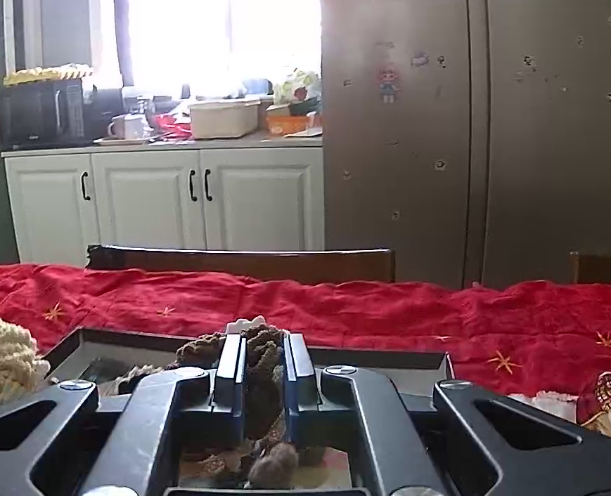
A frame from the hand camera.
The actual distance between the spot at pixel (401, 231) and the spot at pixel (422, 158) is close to 0.21 m.
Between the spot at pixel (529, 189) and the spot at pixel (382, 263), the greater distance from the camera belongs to the spot at pixel (529, 189).
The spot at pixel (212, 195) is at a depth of 1.84 m.
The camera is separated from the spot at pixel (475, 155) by 1.32 m.
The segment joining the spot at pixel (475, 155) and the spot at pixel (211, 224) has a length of 0.98 m.
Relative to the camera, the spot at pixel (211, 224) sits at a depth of 1.87 m.
